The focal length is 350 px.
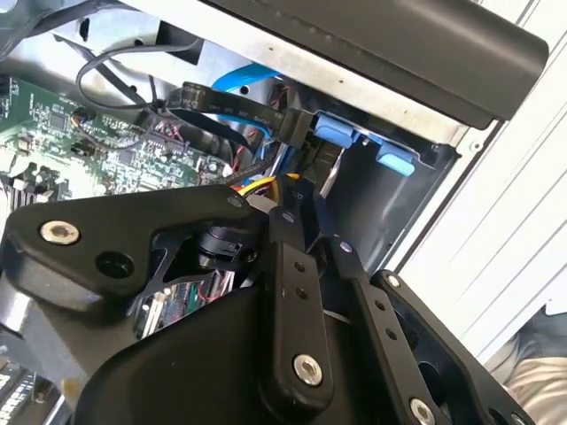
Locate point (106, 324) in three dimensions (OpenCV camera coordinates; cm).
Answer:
(-3.4, 2.2, 6.7)

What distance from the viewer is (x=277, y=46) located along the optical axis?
0.12 meters

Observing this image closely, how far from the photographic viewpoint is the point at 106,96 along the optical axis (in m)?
0.29

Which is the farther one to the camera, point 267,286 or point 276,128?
point 276,128

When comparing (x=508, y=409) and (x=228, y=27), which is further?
(x=228, y=27)

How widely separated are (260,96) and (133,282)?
15.6 cm

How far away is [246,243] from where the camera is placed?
10.7 cm

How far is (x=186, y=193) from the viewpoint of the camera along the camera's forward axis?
0.321ft

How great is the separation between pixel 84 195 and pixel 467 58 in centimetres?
31.3

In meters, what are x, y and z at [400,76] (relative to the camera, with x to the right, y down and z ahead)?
(0.044, -0.050, 0.129)

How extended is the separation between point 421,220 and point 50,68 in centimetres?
30.1

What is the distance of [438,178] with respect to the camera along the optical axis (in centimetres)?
15.7

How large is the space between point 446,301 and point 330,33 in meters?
0.37

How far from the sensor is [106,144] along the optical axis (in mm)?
294

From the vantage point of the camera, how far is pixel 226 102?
0.11m

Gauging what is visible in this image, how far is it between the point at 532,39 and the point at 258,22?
0.336 feet

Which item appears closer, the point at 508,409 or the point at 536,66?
the point at 508,409

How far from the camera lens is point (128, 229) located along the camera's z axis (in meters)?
0.08

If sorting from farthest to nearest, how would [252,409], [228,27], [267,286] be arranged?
[228,27] > [267,286] > [252,409]

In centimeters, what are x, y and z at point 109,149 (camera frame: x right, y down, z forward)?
(-14.7, -5.3, 29.5)

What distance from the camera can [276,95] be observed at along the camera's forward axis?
0.661ft

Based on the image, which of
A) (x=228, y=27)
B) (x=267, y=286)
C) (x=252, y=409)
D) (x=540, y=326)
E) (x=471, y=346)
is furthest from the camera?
(x=540, y=326)
